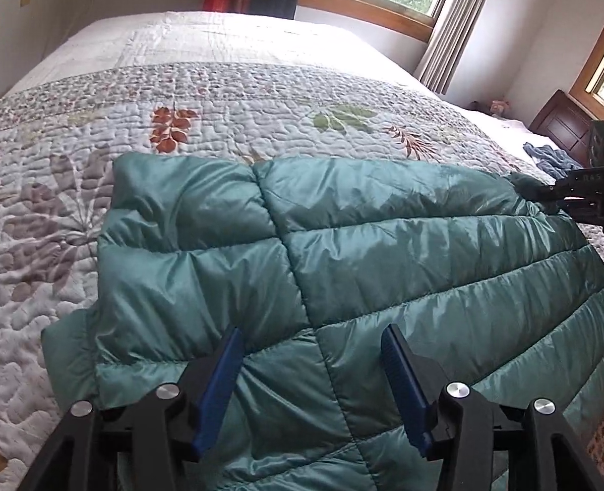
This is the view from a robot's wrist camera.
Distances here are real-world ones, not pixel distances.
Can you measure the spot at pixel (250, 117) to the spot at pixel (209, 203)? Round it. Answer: 25 cm.
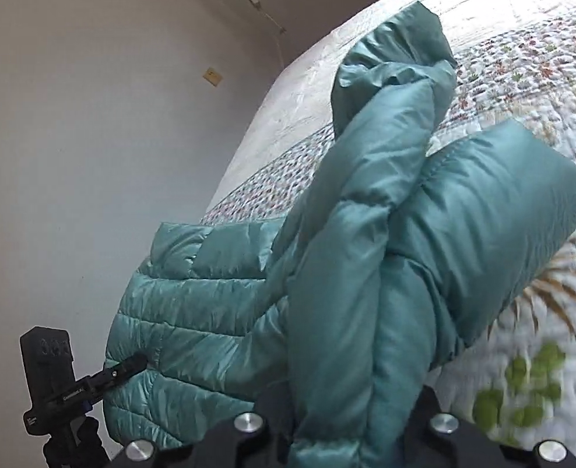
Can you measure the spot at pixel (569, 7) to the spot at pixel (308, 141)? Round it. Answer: 47 cm.
